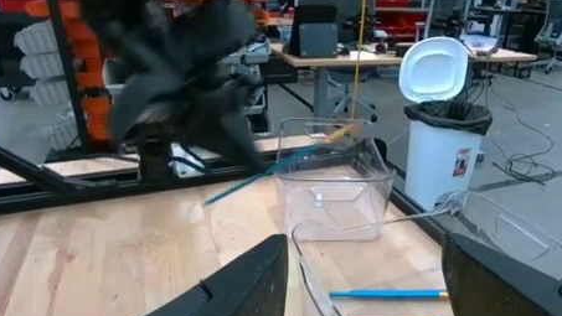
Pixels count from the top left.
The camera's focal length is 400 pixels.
Tell me how far into the scene the point at 30,223 sits, measured from the camera.
A: 107 centimeters
B: 64 centimeters

B: 64 centimeters

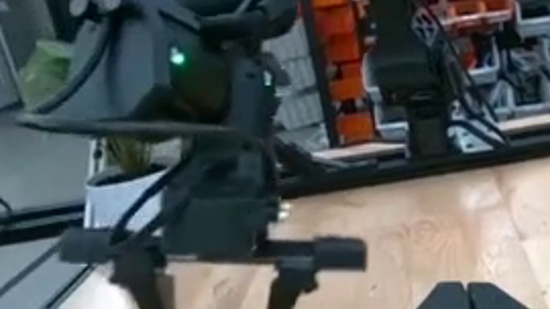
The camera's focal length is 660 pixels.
Tell me how far into the scene the point at 273,293 sits, measured from the camera.
A: 87 centimeters
B: 41 centimeters

B: 41 centimeters

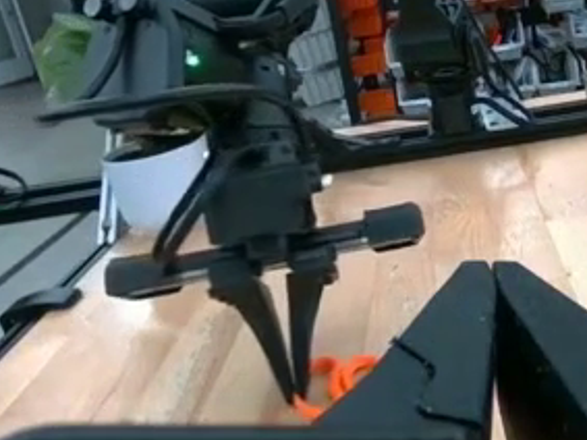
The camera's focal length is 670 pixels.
Tell me how far into the scene the point at 469,162 sits, measured from the camera.
A: 47 centimeters
B: 108 centimeters
C: 164 centimeters
D: 71 centimeters

D: 71 centimeters

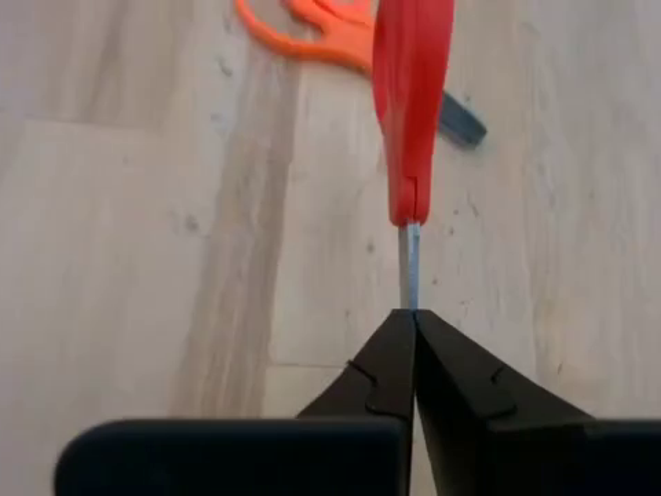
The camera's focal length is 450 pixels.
Tell me how far into the scene the point at 468,474 sits, measured from the camera.
A: 4 centimeters
B: 6 centimeters

B: 6 centimeters

